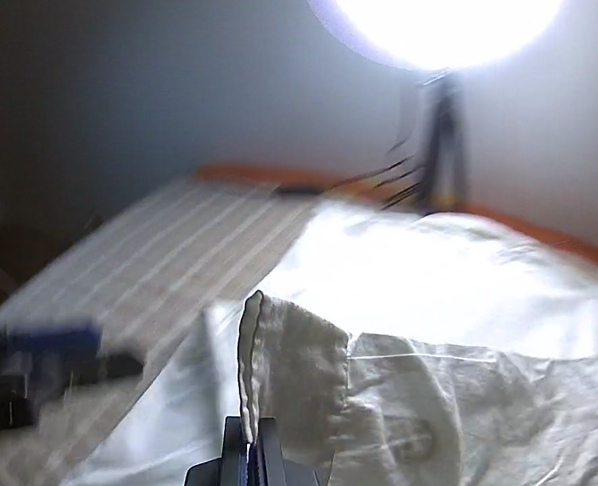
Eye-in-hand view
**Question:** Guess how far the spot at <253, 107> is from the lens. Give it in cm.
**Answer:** It's roughly 68.8 centimeters from the lens.

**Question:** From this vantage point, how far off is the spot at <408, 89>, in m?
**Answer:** Approximately 0.552 meters.

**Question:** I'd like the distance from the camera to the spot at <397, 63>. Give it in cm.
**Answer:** 53.4 centimeters or so.

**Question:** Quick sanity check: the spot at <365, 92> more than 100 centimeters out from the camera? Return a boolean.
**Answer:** false

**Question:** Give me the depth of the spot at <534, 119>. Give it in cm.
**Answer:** Around 49.3 centimeters.

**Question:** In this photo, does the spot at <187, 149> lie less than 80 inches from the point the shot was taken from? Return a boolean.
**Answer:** true

